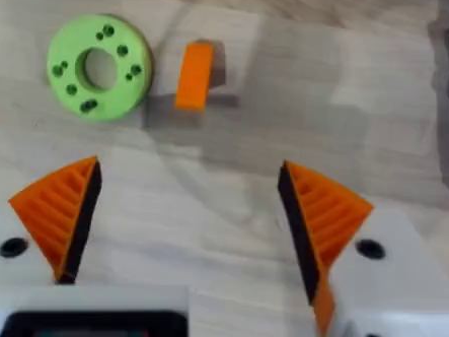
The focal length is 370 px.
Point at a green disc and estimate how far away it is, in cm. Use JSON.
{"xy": [96, 31], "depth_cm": 30.6}
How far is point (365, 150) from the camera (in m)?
0.331
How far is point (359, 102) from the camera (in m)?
0.320
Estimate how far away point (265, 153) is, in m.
0.343
